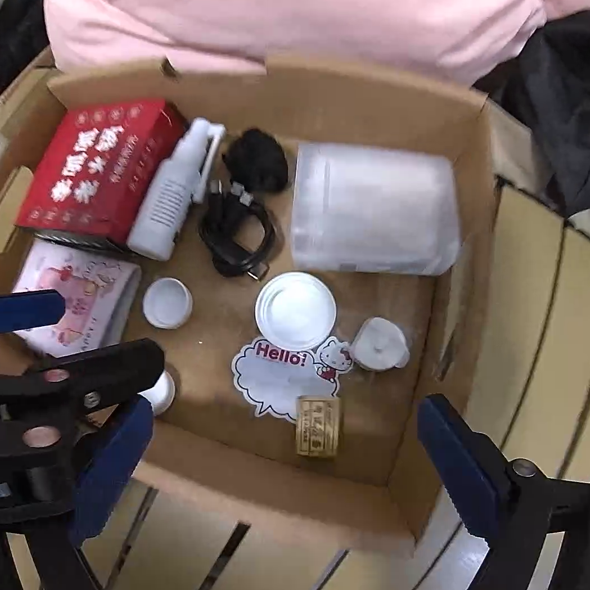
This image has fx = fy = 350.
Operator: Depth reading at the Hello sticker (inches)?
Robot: Approximately 7.3 in.
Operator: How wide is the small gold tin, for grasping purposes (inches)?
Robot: Somewhere near 0.9 in.
